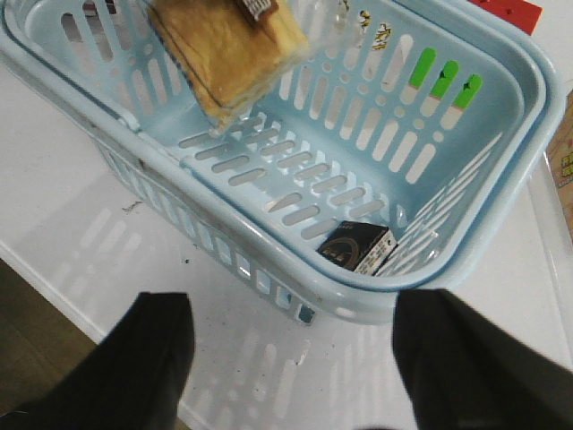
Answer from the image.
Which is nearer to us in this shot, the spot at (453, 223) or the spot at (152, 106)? The spot at (453, 223), by the look of it.
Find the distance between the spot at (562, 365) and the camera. 374 millimetres or so.
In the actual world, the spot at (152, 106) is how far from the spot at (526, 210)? Just about 384 millimetres.
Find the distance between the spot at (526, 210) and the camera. Around 449 millimetres.
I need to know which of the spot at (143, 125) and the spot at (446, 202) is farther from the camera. That would be the spot at (143, 125).
